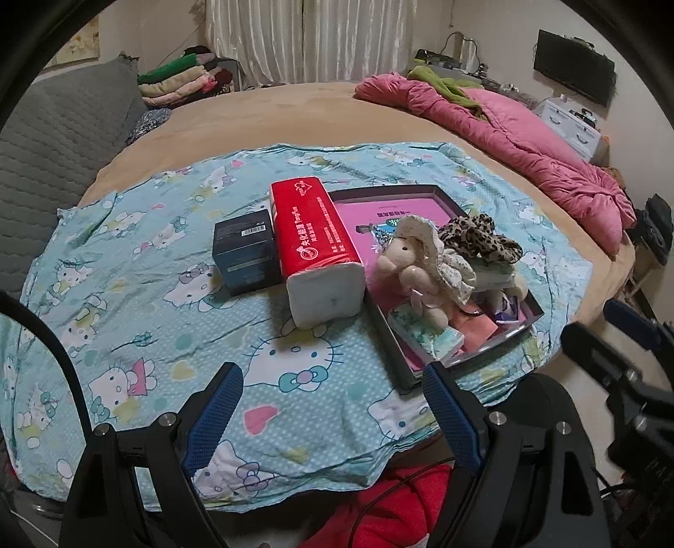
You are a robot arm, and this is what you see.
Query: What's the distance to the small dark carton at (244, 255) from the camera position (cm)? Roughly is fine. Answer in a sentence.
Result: Measured from the camera, the small dark carton at (244, 255) is 28 cm away.
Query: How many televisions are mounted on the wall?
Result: There is one television on the wall.
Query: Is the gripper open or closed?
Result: The gripper is open.
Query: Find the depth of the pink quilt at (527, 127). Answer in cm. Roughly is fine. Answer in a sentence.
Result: The estimated depth of the pink quilt at (527, 127) from the camera is 64 cm.
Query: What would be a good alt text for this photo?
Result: A robot gripper's view of a bed with a cartoon cat sheet, holding a red and white package, a dark box and a tray with a plush toy.
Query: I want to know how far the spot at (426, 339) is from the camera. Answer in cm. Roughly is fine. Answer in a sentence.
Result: The distance from the camera to the spot at (426, 339) is 24 cm.
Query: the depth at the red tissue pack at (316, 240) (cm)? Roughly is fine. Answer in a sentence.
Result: The distance between the lens and the red tissue pack at (316, 240) is 25 cm.
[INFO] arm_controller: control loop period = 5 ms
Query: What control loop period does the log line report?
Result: The log line reports a control loop period of 5 ms.
